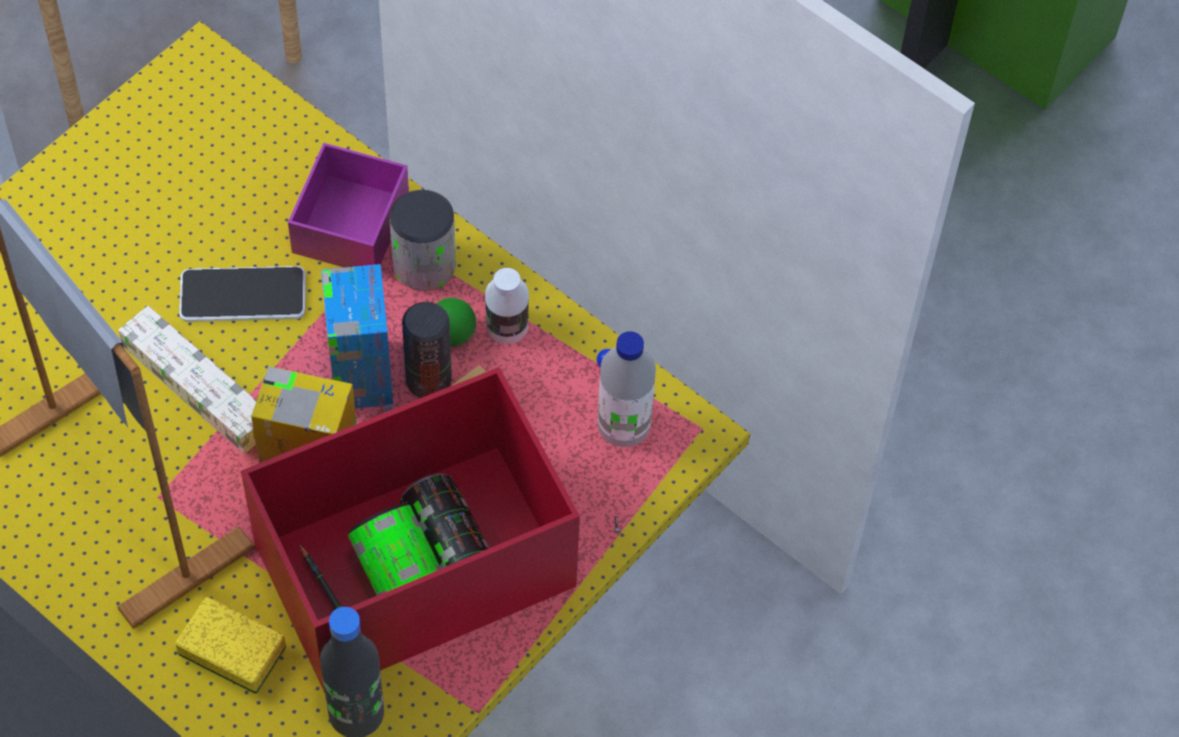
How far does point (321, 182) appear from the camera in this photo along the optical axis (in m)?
3.081

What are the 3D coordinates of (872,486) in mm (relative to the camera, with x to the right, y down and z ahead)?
(394, 165, 3582)

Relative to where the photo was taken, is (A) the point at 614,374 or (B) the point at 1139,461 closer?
(A) the point at 614,374

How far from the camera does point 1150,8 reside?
4.441 meters

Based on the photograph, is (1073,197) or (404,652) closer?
(404,652)

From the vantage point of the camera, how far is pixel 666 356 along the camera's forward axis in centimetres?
371.8

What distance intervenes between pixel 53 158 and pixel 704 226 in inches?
33.27

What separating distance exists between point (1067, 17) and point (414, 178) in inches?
42.72

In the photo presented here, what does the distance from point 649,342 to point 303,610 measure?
1.173 meters

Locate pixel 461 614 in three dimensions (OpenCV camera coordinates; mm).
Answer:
(-138, 263, 2757)

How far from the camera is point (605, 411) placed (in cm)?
288.0

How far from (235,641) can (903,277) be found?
93.6 centimetres

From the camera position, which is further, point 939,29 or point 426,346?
point 939,29

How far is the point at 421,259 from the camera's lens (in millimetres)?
2966

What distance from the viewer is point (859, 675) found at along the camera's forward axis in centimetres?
379.0

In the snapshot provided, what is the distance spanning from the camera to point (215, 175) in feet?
10.188

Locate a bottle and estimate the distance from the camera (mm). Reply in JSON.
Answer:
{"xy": [507, 307], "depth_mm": 2932}

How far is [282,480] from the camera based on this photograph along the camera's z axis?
9.038 feet
